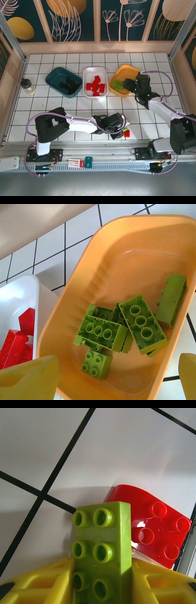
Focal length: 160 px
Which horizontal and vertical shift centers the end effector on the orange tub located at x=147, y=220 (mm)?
right: 42 millimeters, up: 76 millimeters
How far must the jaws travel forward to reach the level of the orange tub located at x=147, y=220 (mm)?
about 178 millimeters
